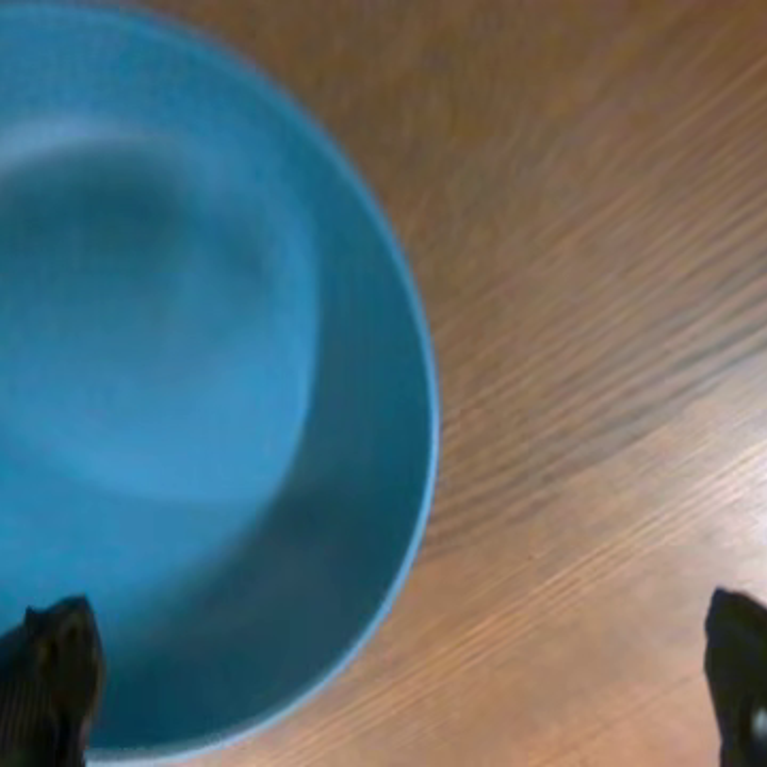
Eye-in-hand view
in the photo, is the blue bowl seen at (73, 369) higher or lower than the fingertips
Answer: Higher
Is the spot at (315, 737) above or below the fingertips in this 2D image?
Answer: Below
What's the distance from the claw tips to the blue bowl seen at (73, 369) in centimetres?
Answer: About 17.0 centimeters
